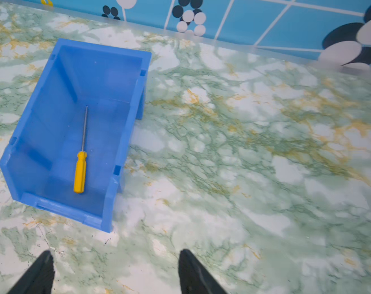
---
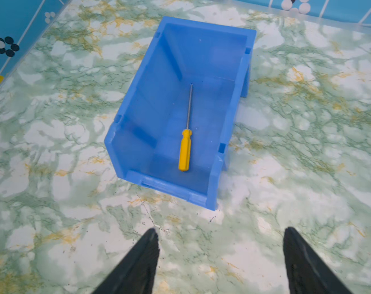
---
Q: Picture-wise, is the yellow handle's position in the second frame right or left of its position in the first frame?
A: right
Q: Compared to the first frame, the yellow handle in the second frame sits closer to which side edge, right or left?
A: right
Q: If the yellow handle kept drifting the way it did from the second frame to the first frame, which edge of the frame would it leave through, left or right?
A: left
